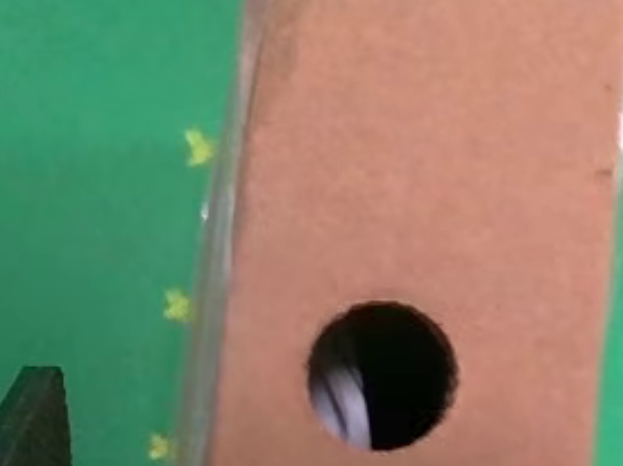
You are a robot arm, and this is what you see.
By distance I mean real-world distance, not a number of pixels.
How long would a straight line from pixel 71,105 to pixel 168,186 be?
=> 4.6 centimetres
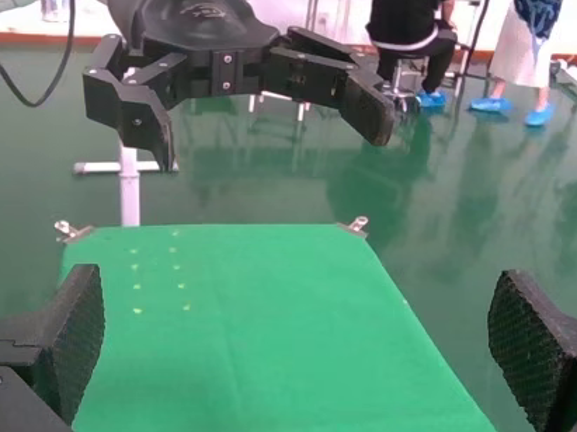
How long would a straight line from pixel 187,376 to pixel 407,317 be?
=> 37.2 centimetres
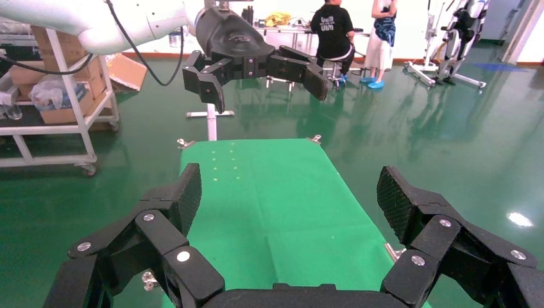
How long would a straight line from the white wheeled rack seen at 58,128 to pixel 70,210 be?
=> 49.0 centimetres
